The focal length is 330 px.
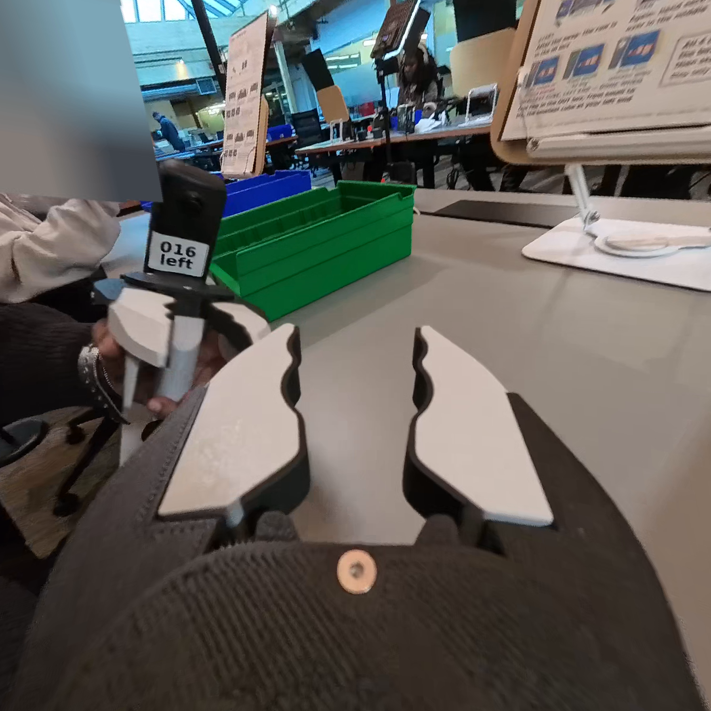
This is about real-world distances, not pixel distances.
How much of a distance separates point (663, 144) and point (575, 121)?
0.289 ft

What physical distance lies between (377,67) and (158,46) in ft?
17.668

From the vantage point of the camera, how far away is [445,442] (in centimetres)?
7.8

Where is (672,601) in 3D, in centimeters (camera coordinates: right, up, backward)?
(14.8, -11.5, -15.4)

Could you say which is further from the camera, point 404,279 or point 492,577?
point 404,279

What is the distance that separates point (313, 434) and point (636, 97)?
16.70 inches

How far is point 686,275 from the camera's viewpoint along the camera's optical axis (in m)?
0.342

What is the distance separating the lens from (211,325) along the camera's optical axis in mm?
219

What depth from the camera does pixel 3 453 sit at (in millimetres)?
1409

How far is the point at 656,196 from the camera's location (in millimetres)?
1729

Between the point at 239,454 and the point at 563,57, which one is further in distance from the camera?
the point at 563,57

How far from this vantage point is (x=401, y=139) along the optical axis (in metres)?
1.967

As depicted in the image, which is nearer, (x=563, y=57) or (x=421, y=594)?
(x=421, y=594)

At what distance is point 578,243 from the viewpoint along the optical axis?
445mm

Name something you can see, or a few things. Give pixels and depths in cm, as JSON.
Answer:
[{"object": "black mat", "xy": [495, 210], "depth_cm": 62.3}, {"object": "blue bin", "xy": [264, 189], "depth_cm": 84.0}, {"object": "instruction board", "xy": [625, 43], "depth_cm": 29.2}, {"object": "green plastic bin", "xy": [315, 248], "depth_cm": 41.6}, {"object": "white stand", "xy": [642, 257], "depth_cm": 38.5}]

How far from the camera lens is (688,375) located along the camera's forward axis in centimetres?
24.9

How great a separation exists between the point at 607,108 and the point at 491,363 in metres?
0.276

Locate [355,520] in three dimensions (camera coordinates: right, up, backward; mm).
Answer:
(1, -106, -212)
